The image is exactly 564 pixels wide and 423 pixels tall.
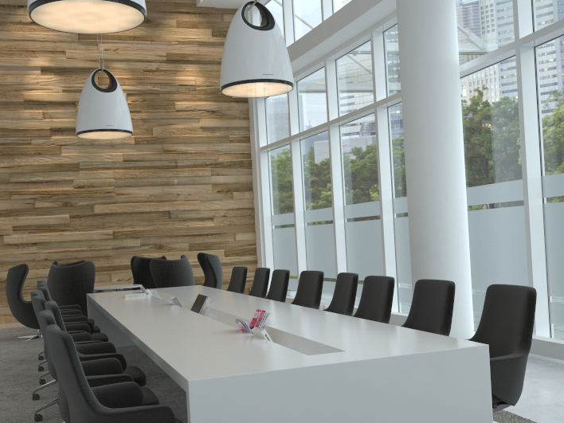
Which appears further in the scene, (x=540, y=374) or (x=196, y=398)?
(x=540, y=374)

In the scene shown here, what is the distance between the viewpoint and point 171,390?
6254 millimetres

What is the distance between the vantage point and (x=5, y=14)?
13.5 metres

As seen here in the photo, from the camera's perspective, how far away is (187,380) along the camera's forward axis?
297cm

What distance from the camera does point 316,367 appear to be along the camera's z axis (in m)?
3.15

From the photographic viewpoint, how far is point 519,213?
757 cm

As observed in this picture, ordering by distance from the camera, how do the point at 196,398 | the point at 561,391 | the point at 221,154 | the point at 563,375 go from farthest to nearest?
1. the point at 221,154
2. the point at 563,375
3. the point at 561,391
4. the point at 196,398

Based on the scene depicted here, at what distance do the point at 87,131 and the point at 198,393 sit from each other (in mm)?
8465

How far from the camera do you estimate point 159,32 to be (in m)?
14.4

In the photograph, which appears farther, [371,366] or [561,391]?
[561,391]

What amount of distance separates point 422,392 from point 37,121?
11.9 metres

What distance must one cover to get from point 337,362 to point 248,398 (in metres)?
0.45

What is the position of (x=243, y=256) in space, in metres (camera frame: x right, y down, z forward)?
(-0.80, 0.93, 14.66)

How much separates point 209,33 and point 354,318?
35.9 feet

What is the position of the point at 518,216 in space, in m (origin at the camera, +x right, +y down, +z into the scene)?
(2.54, 0.05, 7.60)

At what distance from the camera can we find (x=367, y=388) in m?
3.23

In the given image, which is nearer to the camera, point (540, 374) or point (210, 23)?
point (540, 374)

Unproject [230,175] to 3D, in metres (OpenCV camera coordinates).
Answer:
(-1.06, -0.74, 14.67)

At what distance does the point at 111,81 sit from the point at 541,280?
717cm

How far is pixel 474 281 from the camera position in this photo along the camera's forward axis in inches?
331

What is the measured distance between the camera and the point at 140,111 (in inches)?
559

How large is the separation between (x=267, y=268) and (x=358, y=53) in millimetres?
4301

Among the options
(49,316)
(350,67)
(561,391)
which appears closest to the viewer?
(49,316)
